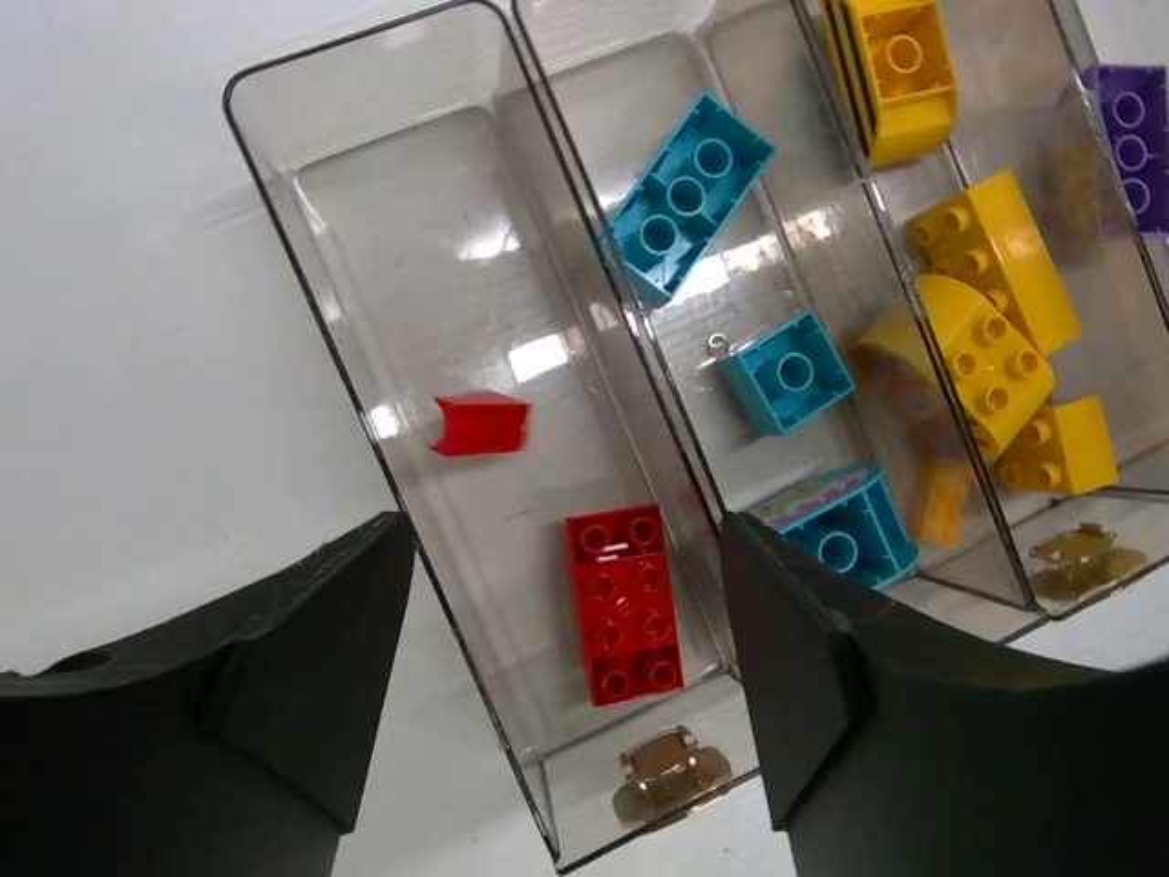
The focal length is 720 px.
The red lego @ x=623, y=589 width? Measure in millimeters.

Close to 30mm.

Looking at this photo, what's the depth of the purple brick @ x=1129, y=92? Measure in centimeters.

Roughly 26.1cm from the viewpoint.

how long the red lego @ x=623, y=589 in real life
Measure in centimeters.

6.1cm, roughly.

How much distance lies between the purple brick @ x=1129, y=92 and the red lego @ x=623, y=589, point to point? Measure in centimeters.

Estimated: 25.9cm.

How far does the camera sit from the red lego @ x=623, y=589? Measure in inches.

I'd estimate 9.1in.

